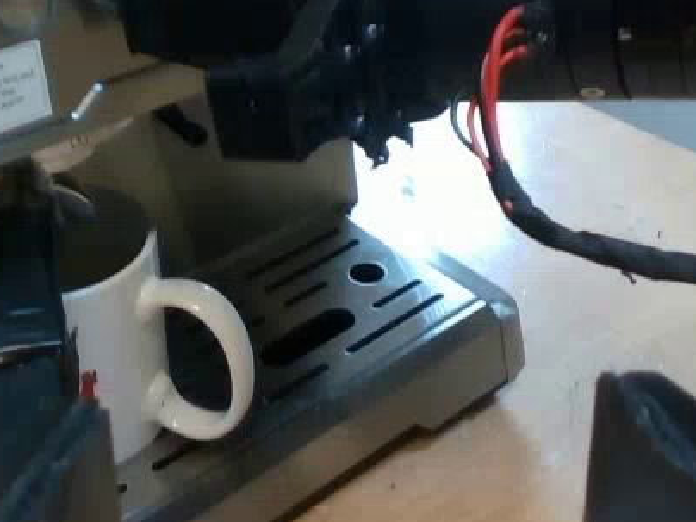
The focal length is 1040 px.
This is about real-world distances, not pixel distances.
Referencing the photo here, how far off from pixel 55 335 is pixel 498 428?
0.993 feet

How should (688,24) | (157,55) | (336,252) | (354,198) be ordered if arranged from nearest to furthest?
(688,24), (157,55), (336,252), (354,198)

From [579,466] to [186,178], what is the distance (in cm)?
23.7

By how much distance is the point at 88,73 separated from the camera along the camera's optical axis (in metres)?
0.31

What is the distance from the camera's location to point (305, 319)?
51.2cm

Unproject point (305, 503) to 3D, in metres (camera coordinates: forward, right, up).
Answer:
(0.492, -0.020, -0.113)

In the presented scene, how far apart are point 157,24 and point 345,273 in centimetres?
27.1

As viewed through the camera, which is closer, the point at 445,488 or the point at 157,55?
the point at 157,55

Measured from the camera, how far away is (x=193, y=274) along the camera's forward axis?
1.747ft

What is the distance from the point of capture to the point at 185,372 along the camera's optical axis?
0.48 meters

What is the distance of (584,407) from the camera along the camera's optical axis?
55.1cm

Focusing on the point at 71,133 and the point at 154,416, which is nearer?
the point at 71,133

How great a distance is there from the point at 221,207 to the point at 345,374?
112mm

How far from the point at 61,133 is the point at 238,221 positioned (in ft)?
0.75

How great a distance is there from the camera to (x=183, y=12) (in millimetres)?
279

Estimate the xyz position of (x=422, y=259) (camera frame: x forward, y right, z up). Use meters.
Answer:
(0.557, 0.040, 0.001)

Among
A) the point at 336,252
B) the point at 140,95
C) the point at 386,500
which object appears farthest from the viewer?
the point at 336,252

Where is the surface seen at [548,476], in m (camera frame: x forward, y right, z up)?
(0.511, 0.097, -0.104)

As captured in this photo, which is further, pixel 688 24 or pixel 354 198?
pixel 354 198

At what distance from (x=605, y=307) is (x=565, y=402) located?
0.09m

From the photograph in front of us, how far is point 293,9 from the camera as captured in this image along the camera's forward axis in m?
0.26

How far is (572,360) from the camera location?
1.902ft

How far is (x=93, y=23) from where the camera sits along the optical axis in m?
0.30
